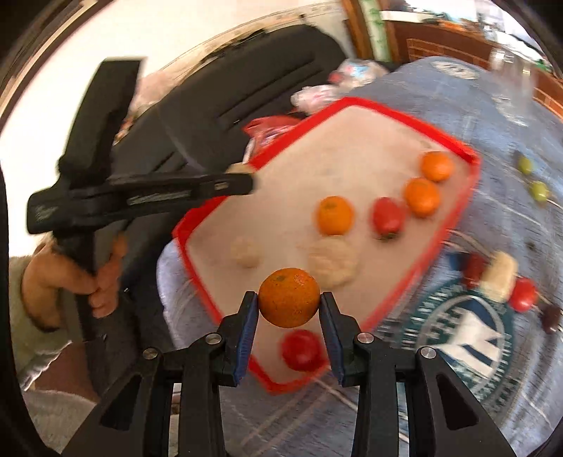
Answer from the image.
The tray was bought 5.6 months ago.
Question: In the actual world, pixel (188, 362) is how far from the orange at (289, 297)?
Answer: 6.3 cm

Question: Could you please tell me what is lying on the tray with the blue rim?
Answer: The tray's rim is red rather than blue, and several round fruit-like items are lying on it.

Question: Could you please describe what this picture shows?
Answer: A black gripper holds up a small round fruit in front of a tray of fruit-like items on a patterned cloth, while a person's hand holds another black gripper device on the left.

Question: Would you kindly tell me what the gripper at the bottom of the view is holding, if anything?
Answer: A small, round orange fruit

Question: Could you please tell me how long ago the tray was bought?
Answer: 5.6 months ago

